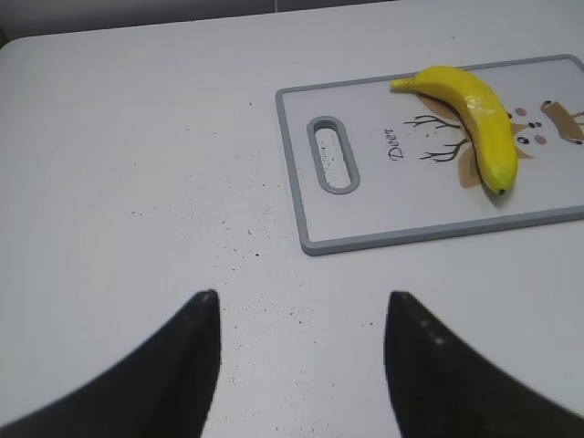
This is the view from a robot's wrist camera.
1. Estimate depth: the spot at column 210, row 379.
Around 10.9 cm.
2. Can you tell me which is farther away, the spot at column 333, row 245 or the spot at column 231, row 404?
Looks like the spot at column 333, row 245.
3. Tell me which of the spot at column 78, row 40 and the spot at column 340, row 286 sits nearer to the lens.
Closer: the spot at column 340, row 286
4. Depth estimate for the spot at column 380, row 341, please.
Somewhere near 33.1 cm.
5. Could you estimate how far the spot at column 256, row 224 is from the camera?
40.0 cm from the camera.
